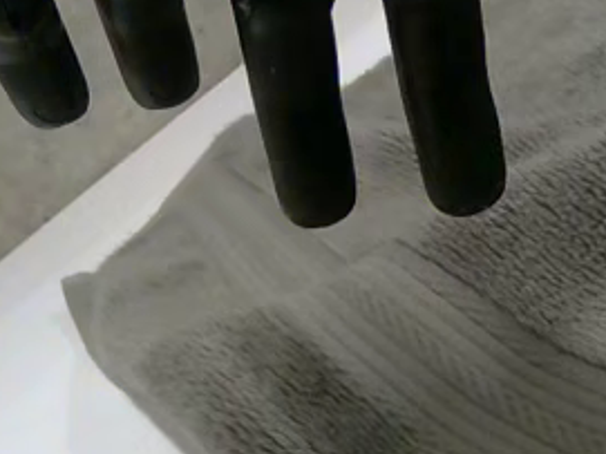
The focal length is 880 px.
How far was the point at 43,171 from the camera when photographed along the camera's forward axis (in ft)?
2.24

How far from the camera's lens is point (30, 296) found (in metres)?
0.53

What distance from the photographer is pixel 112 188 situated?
2.116 feet

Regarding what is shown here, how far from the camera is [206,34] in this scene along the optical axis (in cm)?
71.5
